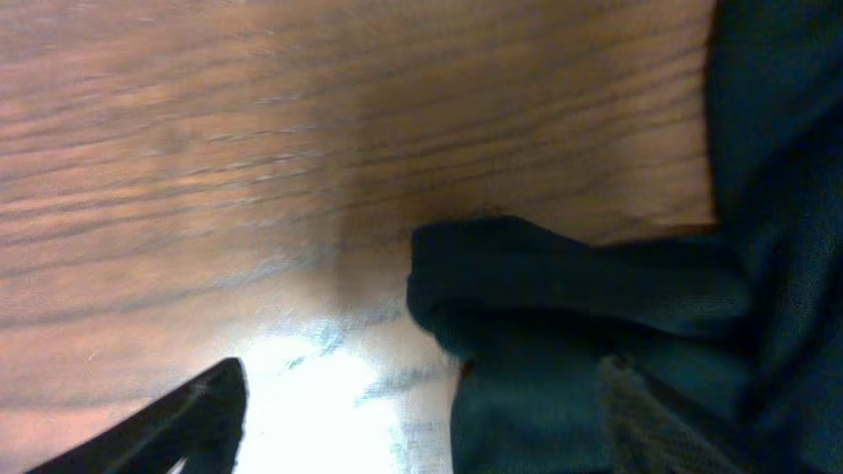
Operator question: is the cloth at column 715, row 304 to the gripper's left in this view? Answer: no
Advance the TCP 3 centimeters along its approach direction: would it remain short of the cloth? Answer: yes
